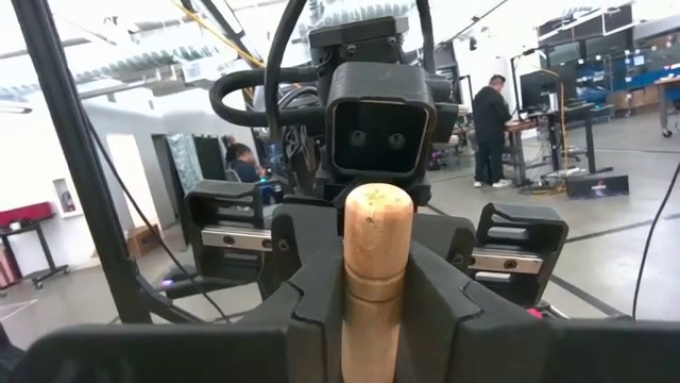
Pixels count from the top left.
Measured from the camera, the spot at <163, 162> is 555.1 cm away.
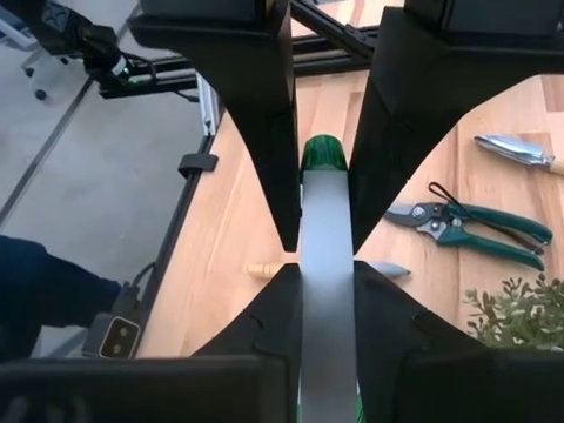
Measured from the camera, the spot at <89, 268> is 167.5 cm away.
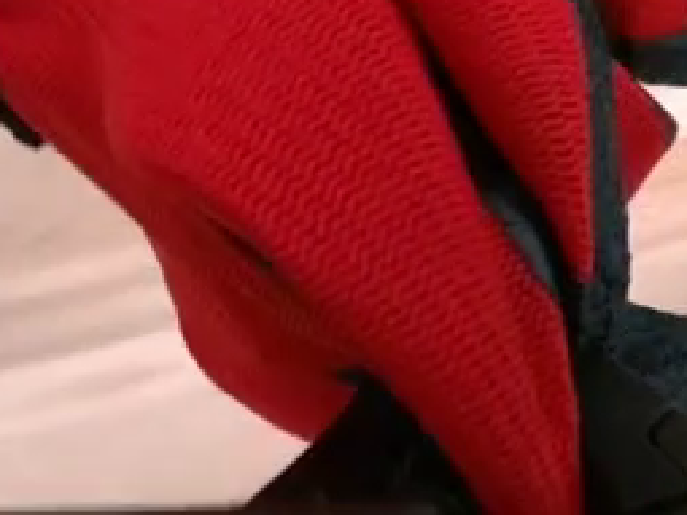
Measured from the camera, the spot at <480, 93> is 7.3 cm away.
